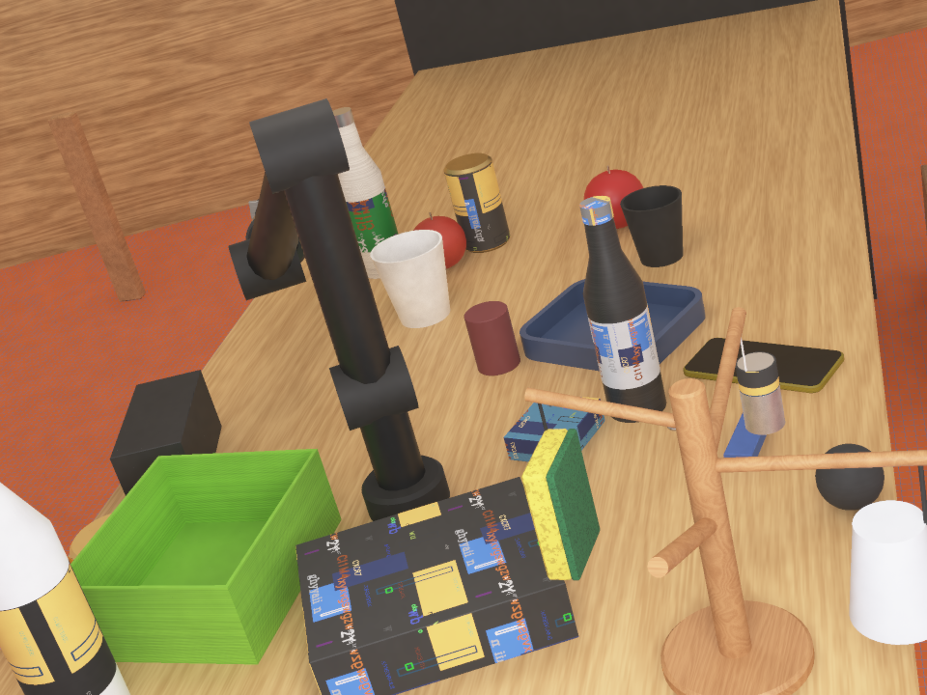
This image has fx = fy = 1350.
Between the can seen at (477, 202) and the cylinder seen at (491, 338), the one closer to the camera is the cylinder.
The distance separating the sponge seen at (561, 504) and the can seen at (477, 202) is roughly 91 centimetres.
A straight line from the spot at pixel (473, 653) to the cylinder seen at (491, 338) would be 49 centimetres long.
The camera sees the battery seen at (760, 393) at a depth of 109 centimetres.
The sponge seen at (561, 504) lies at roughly 93 centimetres from the camera.
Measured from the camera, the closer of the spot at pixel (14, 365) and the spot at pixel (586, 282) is the spot at pixel (586, 282).
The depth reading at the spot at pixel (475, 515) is 118 centimetres.
